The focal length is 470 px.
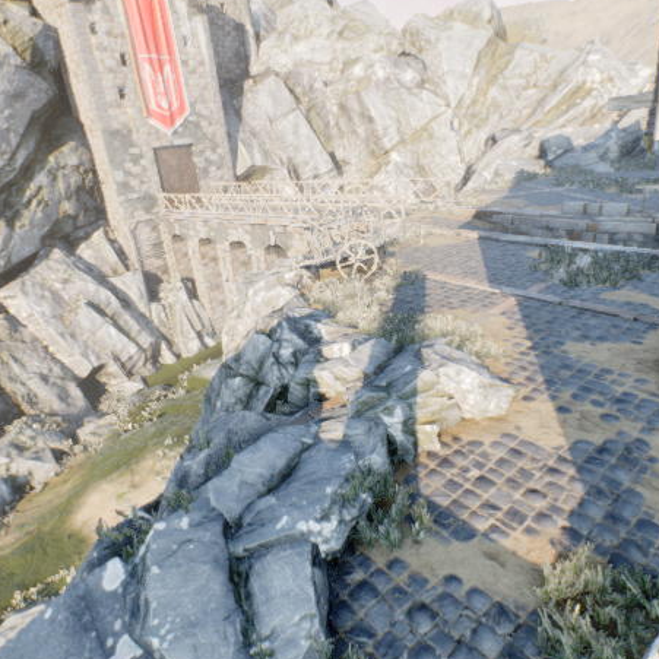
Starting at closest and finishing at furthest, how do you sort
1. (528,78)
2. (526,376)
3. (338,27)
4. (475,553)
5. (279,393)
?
(475,553) < (526,376) < (279,393) < (528,78) < (338,27)

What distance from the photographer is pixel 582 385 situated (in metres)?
7.47

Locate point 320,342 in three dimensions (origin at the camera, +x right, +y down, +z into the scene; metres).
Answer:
(-0.20, 0.24, 9.83)

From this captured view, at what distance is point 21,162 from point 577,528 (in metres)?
28.1

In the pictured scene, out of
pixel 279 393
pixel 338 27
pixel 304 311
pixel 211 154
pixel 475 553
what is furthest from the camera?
pixel 338 27

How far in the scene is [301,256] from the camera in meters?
14.2

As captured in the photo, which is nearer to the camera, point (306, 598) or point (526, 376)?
point (306, 598)

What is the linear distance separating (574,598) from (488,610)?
0.78m

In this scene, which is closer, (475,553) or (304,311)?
(475,553)

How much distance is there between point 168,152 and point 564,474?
30.2 meters

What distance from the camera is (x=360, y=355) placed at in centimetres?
848

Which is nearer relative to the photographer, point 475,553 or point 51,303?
point 475,553

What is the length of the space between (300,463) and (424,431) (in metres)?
1.72

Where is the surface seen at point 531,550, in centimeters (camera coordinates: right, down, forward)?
(202, 220, 496)

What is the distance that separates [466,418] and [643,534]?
244 cm

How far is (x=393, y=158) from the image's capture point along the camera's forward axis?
1389 inches

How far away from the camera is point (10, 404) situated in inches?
857

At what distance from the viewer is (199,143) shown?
3081 cm

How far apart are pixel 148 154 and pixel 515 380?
2768 centimetres

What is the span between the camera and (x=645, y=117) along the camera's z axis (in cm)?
2910

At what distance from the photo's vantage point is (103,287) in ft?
85.6

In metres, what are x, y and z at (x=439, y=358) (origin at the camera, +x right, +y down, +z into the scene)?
(1.69, 0.43, 7.36)

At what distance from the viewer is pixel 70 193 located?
86.3ft
